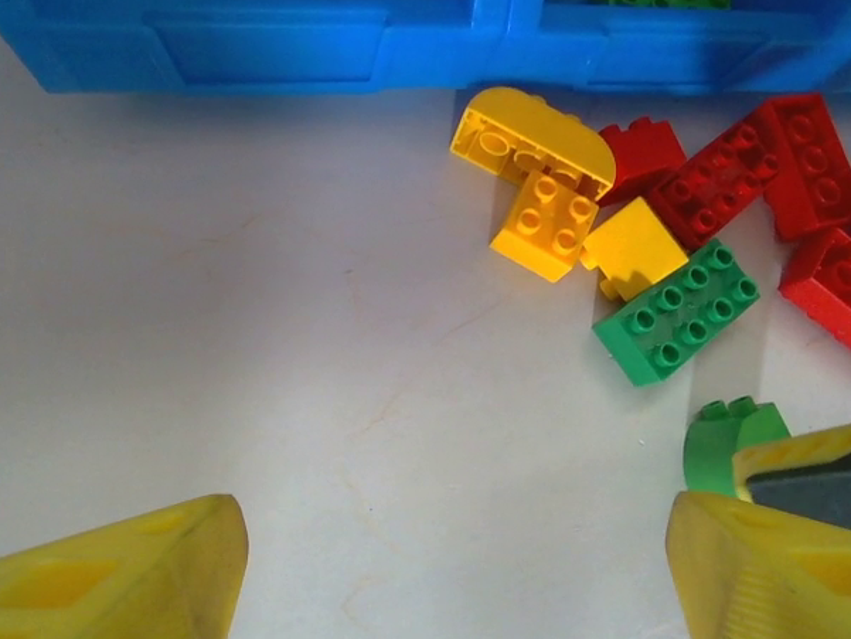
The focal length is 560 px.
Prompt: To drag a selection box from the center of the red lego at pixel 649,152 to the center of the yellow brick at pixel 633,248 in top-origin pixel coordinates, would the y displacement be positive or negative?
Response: positive

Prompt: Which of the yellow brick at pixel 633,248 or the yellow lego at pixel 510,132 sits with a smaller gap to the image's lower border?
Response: the yellow brick

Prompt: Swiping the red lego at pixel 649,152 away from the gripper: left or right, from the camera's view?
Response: right

